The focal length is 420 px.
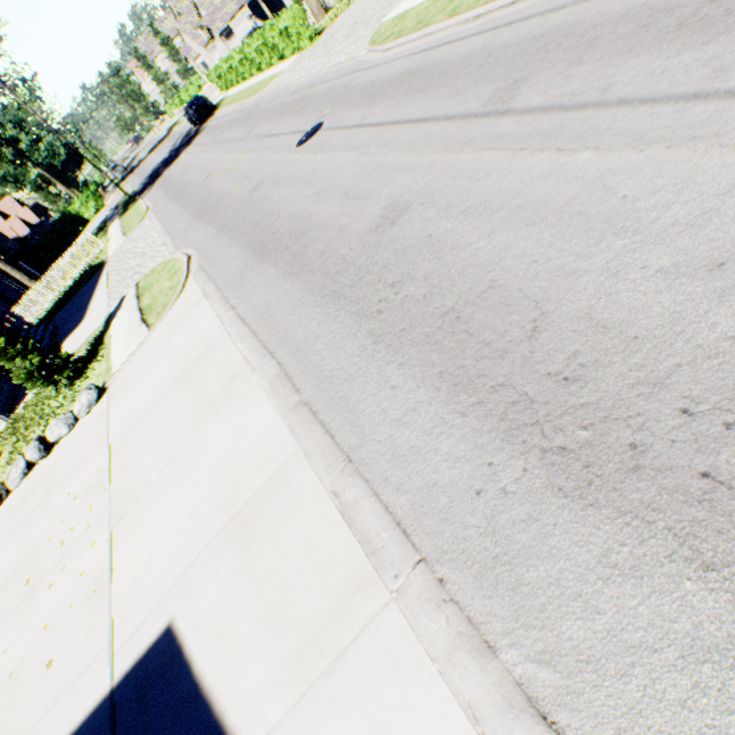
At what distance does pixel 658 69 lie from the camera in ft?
16.6

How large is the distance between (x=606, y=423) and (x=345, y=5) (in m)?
30.6

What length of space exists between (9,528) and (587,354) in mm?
11510

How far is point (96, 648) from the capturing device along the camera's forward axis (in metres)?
5.05

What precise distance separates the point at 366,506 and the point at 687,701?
2485mm

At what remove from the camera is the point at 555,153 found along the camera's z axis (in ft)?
17.4

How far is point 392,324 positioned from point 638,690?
13.1 feet

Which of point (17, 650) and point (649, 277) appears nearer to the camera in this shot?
point (649, 277)

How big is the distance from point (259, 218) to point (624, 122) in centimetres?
862

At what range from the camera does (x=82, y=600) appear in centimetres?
582

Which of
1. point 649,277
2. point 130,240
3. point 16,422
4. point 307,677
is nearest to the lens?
point 307,677

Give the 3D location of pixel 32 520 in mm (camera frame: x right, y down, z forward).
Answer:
(-6704, 3098, 8593)

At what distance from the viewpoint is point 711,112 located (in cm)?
417

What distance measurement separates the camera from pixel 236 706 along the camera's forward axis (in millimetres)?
3415

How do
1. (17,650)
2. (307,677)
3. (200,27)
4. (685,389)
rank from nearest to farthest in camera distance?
(685,389) → (307,677) → (17,650) → (200,27)

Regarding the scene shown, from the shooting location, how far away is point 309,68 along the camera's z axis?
19.9 m

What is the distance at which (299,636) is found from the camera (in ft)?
11.4

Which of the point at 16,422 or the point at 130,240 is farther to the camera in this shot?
the point at 130,240

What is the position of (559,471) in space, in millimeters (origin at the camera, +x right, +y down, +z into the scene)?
(1399, 765, 3019)

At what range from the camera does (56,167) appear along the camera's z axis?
207ft

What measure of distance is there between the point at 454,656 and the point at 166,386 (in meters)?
7.25

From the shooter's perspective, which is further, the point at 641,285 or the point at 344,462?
the point at 344,462

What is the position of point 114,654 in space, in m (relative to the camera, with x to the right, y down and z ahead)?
(-2.87, 3.28, 4.78)
